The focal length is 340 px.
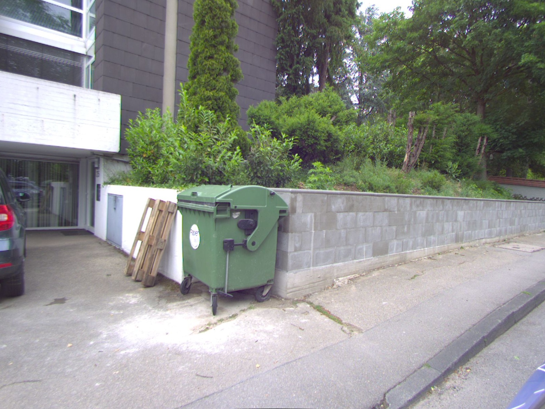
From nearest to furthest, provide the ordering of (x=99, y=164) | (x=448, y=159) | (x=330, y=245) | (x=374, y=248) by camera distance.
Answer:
(x=330, y=245) → (x=374, y=248) → (x=99, y=164) → (x=448, y=159)

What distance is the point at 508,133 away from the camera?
17.3 meters

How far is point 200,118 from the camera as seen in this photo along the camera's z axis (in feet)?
18.9

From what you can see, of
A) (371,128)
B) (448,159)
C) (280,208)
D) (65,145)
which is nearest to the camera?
(280,208)

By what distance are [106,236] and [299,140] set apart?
5030mm

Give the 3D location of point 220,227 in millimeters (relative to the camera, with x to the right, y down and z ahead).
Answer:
(-579, 246, 3823)

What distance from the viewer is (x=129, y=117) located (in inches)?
341

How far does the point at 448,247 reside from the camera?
7.64 m

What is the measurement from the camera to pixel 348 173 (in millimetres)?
8390

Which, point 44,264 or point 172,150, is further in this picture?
point 44,264

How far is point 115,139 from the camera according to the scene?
8.13 meters

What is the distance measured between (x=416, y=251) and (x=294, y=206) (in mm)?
3517

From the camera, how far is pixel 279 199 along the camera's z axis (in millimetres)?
4168

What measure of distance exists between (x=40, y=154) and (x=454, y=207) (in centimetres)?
1095

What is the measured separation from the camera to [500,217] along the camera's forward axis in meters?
9.89

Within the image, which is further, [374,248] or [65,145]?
[65,145]

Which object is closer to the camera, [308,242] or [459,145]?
[308,242]

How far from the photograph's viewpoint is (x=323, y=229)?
487 cm

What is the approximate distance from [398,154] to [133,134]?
34.2 ft

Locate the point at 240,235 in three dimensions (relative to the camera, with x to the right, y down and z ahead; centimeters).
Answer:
(-37, 35, 397)

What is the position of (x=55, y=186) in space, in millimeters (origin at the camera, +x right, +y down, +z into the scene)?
(-6293, -501, 9890)

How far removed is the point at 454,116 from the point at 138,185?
11834 millimetres

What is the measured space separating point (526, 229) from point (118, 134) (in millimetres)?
13291
